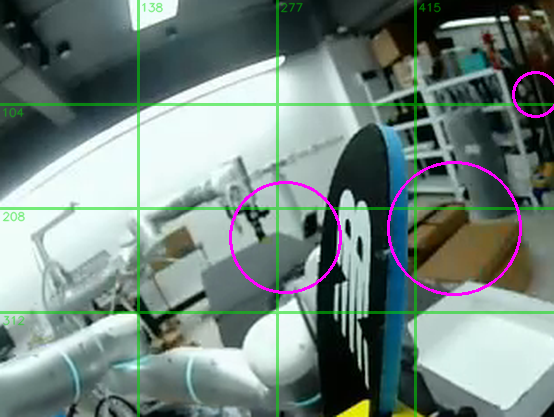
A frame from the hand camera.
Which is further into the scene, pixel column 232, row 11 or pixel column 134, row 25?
pixel column 232, row 11
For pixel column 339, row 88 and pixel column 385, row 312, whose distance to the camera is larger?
pixel column 339, row 88
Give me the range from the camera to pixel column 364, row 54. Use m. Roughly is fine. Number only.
5.2
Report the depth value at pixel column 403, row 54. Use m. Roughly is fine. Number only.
4.4
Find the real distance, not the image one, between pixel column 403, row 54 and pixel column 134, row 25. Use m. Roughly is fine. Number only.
3.5
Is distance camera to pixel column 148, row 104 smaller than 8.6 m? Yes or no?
yes
